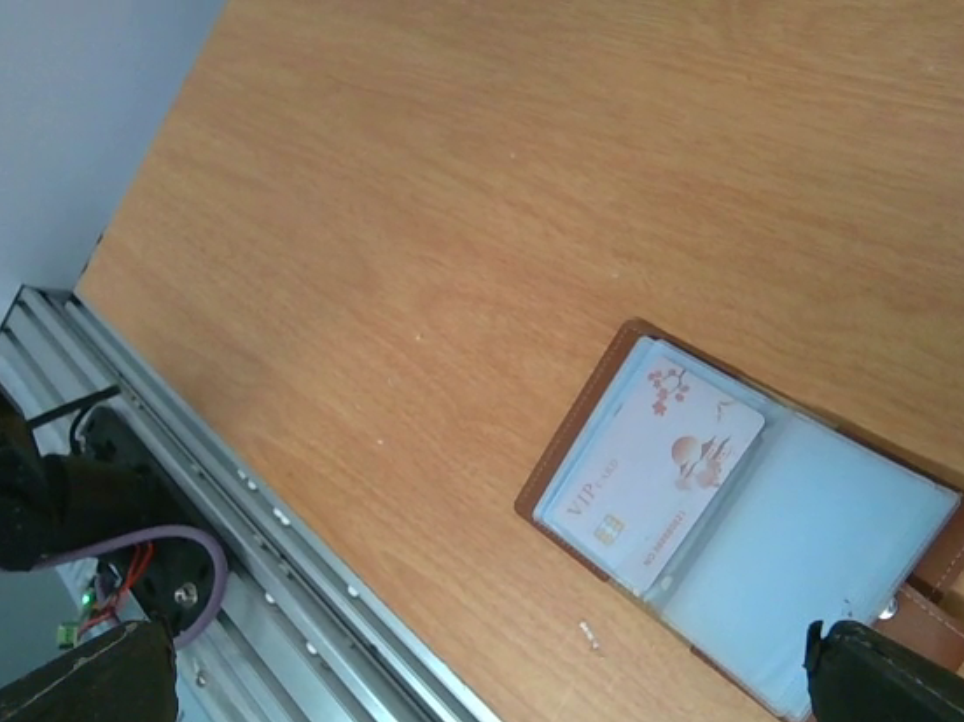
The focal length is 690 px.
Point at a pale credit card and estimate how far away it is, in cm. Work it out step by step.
Position in the image: (651, 471)
Edge pixels: (587, 557), (708, 385)
Apparent size = √((708 - 587)² + (557 - 385)²) = 210 px
Actual size ≈ 8.8 cm
Distance = focal length × actual size / apparent size = 690 × 8.8 / 210 = 28.9 cm
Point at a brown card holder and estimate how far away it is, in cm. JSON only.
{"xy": [919, 624], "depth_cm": 22.5}
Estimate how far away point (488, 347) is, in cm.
35.4
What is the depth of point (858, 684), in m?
0.081
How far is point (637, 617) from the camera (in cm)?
28.6
